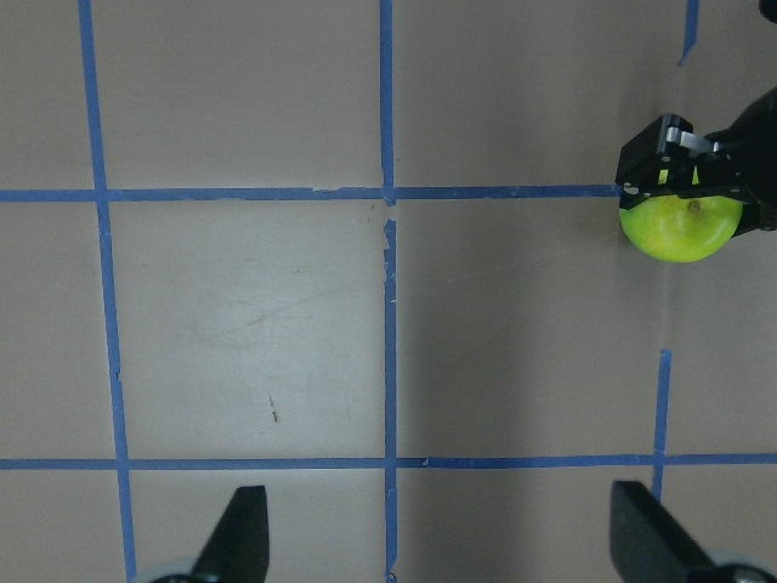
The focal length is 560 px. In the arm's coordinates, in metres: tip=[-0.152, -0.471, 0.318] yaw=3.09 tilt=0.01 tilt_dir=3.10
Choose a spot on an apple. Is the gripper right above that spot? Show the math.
Apple: pixel (670, 227)
Spot straight below the gripper: (405, 318)
Error right in the image ≈ 0.189 m
Error up in the image ≈ 0.074 m
Image right, in the arm's axes = (cos(yaw), sin(yaw)) = (cos(3.09), sin(3.09)) = (-0.999, 0.052)
Image up, in the arm's axes = (-sin(yaw), cos(yaw)) = (-0.052, -0.999)
Move = error right * image right + error up * image up = 0.189 * (-0.999, 0.052) + 0.074 * (-0.052, -0.999) = (-0.193, -0.064) m
New position = tip + move = (-0.152, -0.471) + (-0.193, -0.064) = (-0.345, -0.535) m
Length of the move = sqrt((-0.193)^2 + (-0.064)^2) = 0.203 m
Lined up (within 0.02 m)? 0.203 >= 0.02, so no
